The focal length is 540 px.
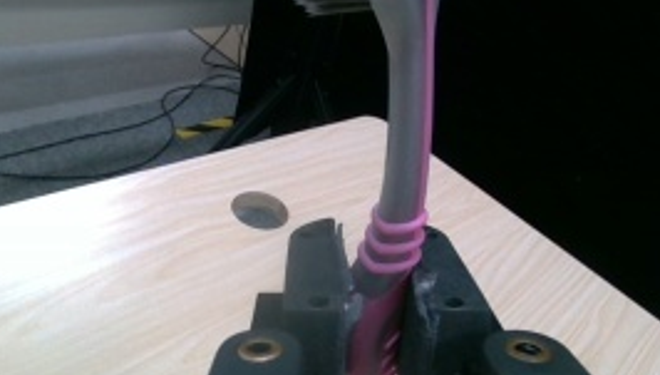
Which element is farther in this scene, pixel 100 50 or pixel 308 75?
pixel 100 50

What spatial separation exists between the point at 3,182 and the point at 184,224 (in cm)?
117.1

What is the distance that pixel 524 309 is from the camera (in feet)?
1.51

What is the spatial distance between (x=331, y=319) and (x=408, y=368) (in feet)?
0.06

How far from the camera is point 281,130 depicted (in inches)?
64.99

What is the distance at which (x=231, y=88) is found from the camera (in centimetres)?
213.0

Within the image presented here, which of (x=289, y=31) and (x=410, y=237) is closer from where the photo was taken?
(x=410, y=237)

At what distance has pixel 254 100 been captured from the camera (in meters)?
1.60

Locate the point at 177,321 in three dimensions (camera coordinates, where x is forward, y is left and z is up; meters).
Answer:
(0.347, 0.101, -0.088)

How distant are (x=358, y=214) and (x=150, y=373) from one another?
0.25 metres

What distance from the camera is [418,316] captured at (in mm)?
82

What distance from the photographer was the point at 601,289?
519mm

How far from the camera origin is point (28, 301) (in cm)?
32.5

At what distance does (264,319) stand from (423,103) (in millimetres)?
41

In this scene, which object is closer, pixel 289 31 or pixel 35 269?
pixel 35 269

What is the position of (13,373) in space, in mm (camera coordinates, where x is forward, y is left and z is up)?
(286, 176, -103)

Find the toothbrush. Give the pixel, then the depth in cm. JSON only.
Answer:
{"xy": [395, 232], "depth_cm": 8.6}

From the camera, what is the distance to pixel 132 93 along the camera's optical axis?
184.6 cm
